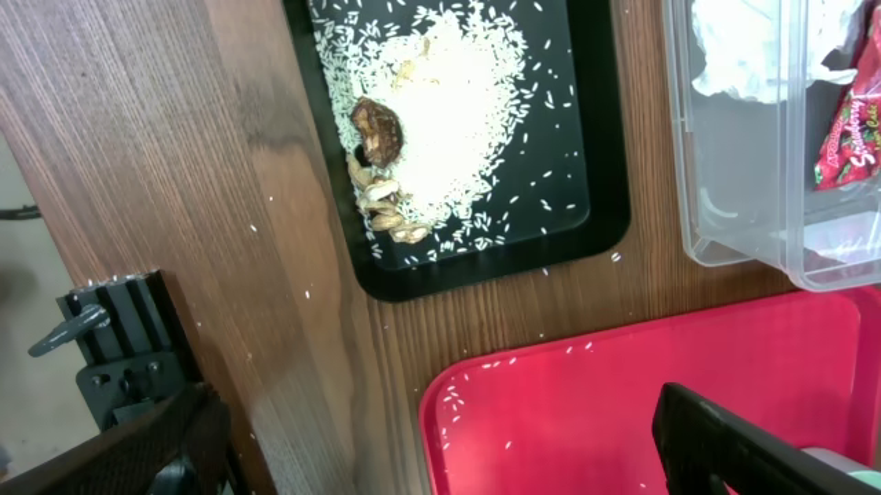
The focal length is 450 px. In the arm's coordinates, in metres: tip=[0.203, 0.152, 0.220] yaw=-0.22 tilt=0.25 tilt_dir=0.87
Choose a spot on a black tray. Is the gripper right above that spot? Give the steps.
Black tray: at (585, 231)
Where the gripper would land: (402, 220)
Error right in the image ~ 0.139 m
Error up in the image ~ -0.010 m
Image right, in the arm's axes = (cos(yaw), sin(yaw)) = (cos(-0.22), sin(-0.22)) = (0.976, -0.218)
Image up, in the arm's axes = (-sin(yaw), cos(yaw)) = (0.218, 0.976)
Move = error right * image right + error up * image up = 0.139 * (0.976, -0.218) + (-0.010) * (0.218, 0.976) = (0.133, -0.040) m
Target = tip + move = (0.203, 0.152) + (0.133, -0.040) = (0.336, 0.112) m
Distance to move = sqrt(0.133**2 + (-0.040)**2) = 0.139 m
Lined up (within 0.02 m)? 0.139 >= 0.02, so no
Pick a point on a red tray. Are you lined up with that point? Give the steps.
Red tray: at (537, 413)
Where the gripper would land: (402, 220)
Error right in the image ~ 0.114 m
Error up in the image ~ -0.168 m
Image right, in the arm's axes = (cos(yaw), sin(yaw)) = (cos(-0.22), sin(-0.22)) = (0.976, -0.218)
Image up, in the arm's axes = (-sin(yaw), cos(yaw)) = (0.218, 0.976)
Move = error right * image right + error up * image up = 0.114 * (0.976, -0.218) + (-0.168) * (0.218, 0.976) = (0.075, -0.189) m
Target = tip + move = (0.203, 0.152) + (0.075, -0.189) = (0.278, -0.037) m
Distance to move = sqrt(0.075**2 + (-0.189)**2) = 0.203 m
Lined up (within 0.02 m)? 0.203 >= 0.02, so no
